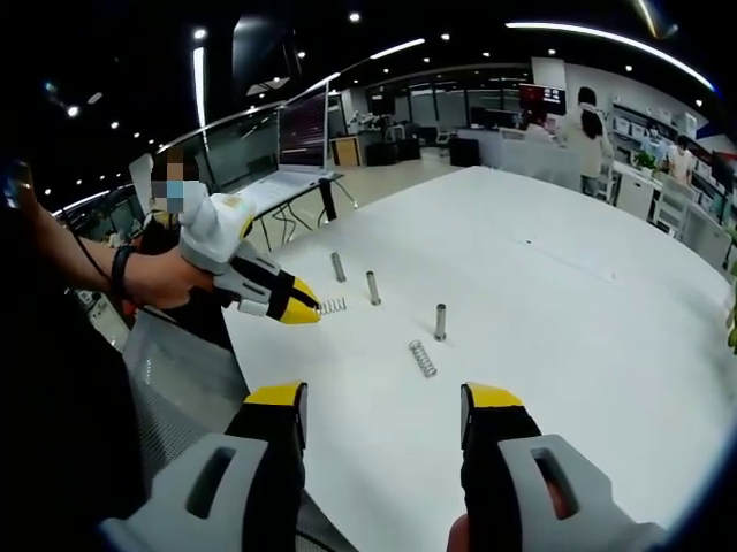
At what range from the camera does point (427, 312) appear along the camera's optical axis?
0.355 meters

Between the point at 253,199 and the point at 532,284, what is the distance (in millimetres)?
659

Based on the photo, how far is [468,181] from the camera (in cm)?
85.2

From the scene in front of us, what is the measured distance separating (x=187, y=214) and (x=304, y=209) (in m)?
3.303

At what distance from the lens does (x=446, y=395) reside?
0.248 m

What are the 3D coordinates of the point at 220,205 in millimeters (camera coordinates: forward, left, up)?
(186, 147, 71)

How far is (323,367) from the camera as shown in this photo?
0.304 m

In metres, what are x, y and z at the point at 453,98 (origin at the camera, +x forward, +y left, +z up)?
(4.172, -1.701, 4.138)

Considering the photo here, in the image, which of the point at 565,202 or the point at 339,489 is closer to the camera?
the point at 339,489

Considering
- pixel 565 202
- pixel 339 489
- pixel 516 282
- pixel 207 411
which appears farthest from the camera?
pixel 565 202

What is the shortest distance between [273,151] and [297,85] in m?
1.835

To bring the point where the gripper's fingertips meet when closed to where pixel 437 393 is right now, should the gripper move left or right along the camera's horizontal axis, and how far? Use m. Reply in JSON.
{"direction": "right", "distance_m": 0.063}

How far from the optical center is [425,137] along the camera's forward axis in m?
4.911

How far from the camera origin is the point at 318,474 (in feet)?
0.623

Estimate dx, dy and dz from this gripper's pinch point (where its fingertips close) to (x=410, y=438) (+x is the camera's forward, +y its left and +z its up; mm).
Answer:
(89, -30, -102)

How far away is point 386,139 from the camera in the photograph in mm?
4706

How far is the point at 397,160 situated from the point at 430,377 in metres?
5.269

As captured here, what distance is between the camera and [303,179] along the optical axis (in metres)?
0.564

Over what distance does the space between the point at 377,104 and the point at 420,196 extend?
5217 mm

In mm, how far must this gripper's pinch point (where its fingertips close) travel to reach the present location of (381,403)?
150

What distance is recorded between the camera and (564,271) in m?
0.368

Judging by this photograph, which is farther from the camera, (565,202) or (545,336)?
(565,202)

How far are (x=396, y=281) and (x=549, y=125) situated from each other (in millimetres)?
3284

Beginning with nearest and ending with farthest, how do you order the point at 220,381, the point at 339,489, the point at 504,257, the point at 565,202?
the point at 339,489 → the point at 220,381 → the point at 504,257 → the point at 565,202

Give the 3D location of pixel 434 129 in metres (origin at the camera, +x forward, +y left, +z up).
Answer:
(4.725, -1.310, 3.501)

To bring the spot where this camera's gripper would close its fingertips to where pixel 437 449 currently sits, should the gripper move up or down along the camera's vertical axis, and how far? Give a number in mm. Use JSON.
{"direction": "down", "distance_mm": 109}
